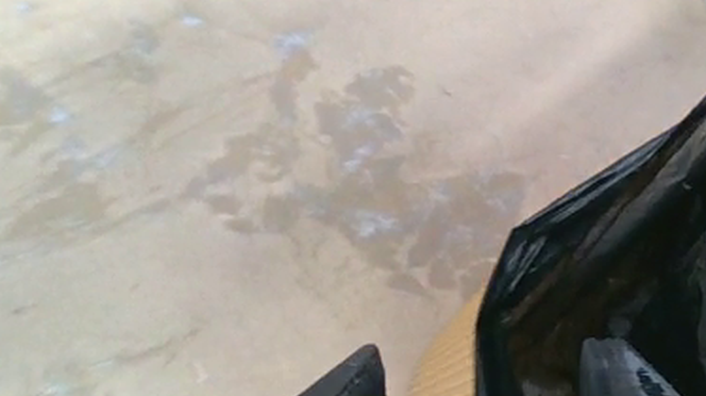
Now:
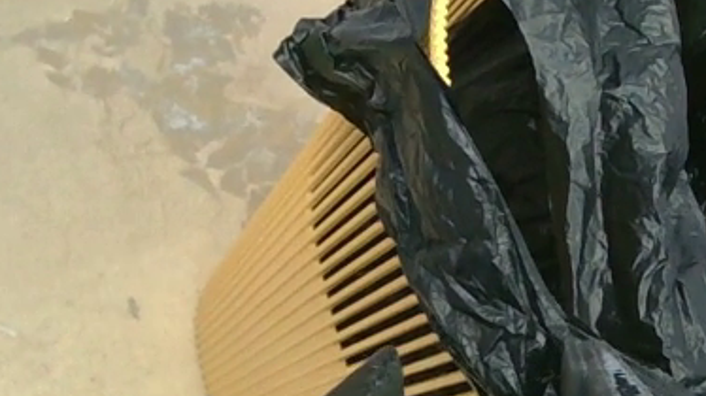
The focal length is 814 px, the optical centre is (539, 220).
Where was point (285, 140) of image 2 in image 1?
[477, 207]
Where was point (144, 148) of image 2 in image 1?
[345, 270]
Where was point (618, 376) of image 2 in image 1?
on the gripper
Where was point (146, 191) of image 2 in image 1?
[362, 317]
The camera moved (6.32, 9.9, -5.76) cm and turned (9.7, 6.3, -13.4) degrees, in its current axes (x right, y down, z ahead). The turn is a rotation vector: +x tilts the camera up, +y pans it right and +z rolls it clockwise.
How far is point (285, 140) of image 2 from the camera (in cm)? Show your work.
In image 1: (477, 207)
Lens distortion: small
Corrected for the turn = (477, 207) rotated by (-9.7, -6.3, 13.4) degrees = (374, 320)
Parallax in y = 320 - 140 = 180 px
Pixels from centre = 320 - 220 = 100 px
Depth = (focal length * move down - pixels from centre * move ahead) / parallax = (814 * 9.9 - 100 * (-5.76)) / 180 = (8058.6 - (-576)) / 180 = 8634.6 / 180 = 48.0 cm
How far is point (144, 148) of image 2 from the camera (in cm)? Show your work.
In image 1: (345, 270)
Lens distortion: small
Corrected for the turn = (345, 270) rotated by (-9.7, -6.3, 13.4) degrees = (220, 354)
Parallax in y = 354 - 148 = 206 px
Pixels from centre = 354 - 220 = 134 px
Depth = (focal length * move down - pixels from centre * move ahead) / parallax = (814 * 9.9 - 134 * (-5.76)) / 206 = (8058.6 - (-771.84)) / 206 = 8830.44 / 206 = 42.9 cm
